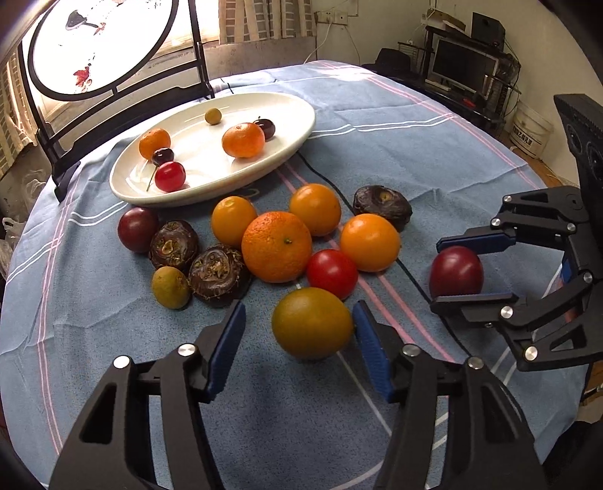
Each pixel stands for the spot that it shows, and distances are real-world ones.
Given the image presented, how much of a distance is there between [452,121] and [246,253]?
16.57 inches

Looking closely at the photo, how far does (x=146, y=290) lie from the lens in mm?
143

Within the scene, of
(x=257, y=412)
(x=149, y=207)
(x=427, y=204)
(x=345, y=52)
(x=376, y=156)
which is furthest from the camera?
(x=345, y=52)

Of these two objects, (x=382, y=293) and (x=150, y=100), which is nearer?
(x=382, y=293)

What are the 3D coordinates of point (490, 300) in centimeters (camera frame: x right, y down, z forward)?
(10.3, 2.8, 9.0)

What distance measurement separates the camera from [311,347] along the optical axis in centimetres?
9.8

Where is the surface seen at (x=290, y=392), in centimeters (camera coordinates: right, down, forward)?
(-0.4, 7.7, 10.6)

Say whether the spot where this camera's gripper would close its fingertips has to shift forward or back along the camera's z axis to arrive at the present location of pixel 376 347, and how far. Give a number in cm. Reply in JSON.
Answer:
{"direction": "back", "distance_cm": 5.1}

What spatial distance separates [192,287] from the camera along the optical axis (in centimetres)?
13.1

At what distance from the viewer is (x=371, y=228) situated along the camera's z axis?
134 millimetres

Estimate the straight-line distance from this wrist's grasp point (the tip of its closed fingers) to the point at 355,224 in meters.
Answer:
0.061

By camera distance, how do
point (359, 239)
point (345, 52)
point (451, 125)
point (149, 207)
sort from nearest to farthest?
point (359, 239)
point (149, 207)
point (451, 125)
point (345, 52)

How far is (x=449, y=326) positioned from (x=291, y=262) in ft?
0.366

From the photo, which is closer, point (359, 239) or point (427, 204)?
point (359, 239)

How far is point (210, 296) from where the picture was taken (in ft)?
0.414

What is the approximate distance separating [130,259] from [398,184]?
9.75 inches

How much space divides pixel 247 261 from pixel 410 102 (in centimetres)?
44.7

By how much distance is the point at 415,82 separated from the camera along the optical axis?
2.664 ft

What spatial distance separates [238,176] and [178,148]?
0.551ft

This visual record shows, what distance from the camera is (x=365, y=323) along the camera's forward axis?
0.314 feet

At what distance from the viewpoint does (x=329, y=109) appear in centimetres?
32.3

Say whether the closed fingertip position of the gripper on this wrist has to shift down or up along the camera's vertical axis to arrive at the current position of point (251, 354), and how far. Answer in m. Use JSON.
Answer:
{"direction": "down", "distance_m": 0.026}

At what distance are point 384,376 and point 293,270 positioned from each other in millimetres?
78

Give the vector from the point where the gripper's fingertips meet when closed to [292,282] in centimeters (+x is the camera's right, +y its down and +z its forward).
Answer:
(-0.3, -1.3, 1.7)

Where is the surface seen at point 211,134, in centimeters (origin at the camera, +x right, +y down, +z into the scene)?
(-11.7, -15.4, 27.3)

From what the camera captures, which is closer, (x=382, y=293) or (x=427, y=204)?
(x=382, y=293)

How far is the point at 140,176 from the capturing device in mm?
221
